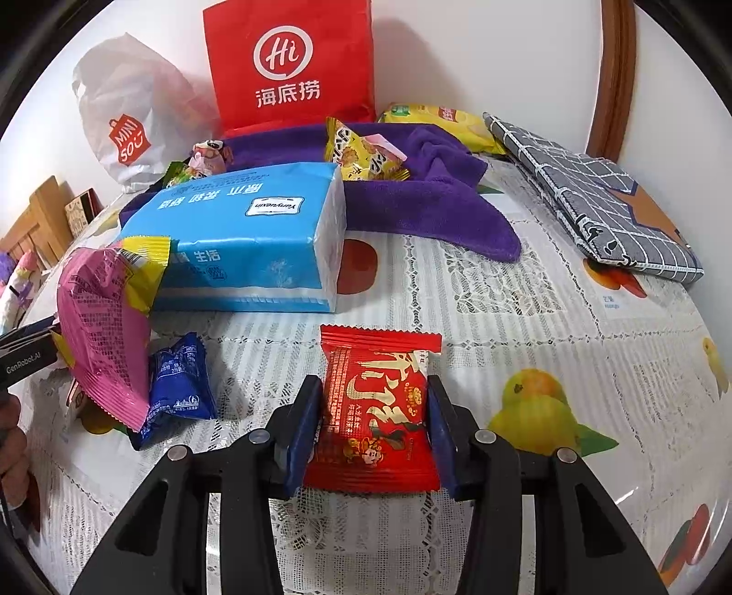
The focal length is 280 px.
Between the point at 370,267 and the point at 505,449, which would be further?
the point at 370,267

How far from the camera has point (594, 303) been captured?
154 millimetres

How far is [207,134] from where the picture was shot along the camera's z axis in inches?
12.92

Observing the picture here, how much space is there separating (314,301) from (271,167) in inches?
3.62

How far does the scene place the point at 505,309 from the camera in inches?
6.12

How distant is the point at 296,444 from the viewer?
0.071 m

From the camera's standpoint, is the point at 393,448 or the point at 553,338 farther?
the point at 553,338

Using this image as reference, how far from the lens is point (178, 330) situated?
148 millimetres

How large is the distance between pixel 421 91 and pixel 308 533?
1.795 feet

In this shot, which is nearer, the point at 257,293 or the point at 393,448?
the point at 393,448

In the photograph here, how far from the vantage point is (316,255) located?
11.9cm

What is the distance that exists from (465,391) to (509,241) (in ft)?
0.389

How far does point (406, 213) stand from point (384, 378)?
0.127 metres

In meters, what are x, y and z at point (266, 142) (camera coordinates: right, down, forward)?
(-0.148, -0.239, 0.326)

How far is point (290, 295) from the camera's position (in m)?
0.141

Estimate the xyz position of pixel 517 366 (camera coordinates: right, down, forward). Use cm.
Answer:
(7.6, 2.8, 13.1)

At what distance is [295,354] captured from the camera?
0.140m

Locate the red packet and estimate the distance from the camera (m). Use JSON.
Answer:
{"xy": [378, 412], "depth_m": 0.097}
